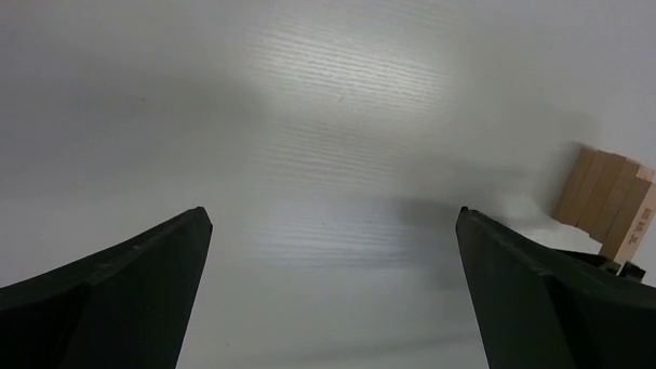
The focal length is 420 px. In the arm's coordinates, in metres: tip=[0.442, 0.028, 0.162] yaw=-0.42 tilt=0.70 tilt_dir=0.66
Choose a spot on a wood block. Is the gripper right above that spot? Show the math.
Wood block: at (644, 194)
Where the gripper would land: (256, 138)
Gap right in the picture: about 0.303 m
Gap up in the picture: about -0.060 m
Picture right, in the arm's axes = (cos(yaw), sin(yaw)) = (cos(-0.42), sin(-0.42)) = (0.913, -0.408)
Picture up, in the arm's axes = (-sin(yaw), cos(yaw)) = (0.408, 0.913)
Move = gap right * picture right + gap up * picture up = 0.303 * (0.913, -0.408) + (-0.060) * (0.408, 0.913) = (0.252, -0.178) m
Target = tip + move = (0.442, 0.028) + (0.252, -0.178) = (0.694, -0.150) m
Length of the move = sqrt(0.252^2 + (-0.178)^2) = 0.309 m
Lined up (within 0.02 m)? 0.309 >= 0.02, so no
